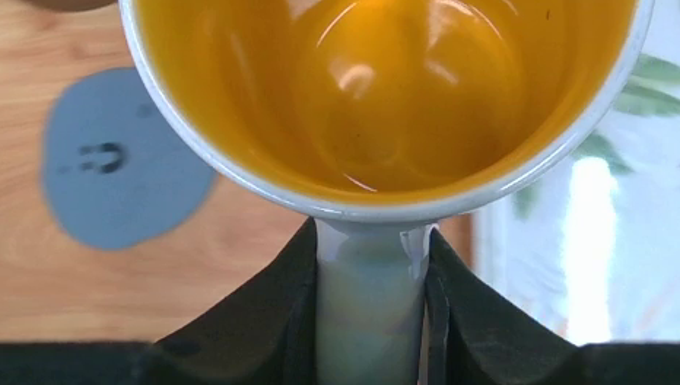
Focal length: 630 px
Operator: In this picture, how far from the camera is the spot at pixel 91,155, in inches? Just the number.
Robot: 11.8
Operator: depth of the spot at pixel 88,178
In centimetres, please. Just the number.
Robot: 30.1
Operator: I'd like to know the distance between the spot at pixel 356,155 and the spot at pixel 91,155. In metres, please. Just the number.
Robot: 0.198
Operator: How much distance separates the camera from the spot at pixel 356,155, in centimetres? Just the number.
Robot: 14.4
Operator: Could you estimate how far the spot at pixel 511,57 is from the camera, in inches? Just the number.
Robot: 5.3
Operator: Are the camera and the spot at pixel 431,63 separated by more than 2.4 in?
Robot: Yes.
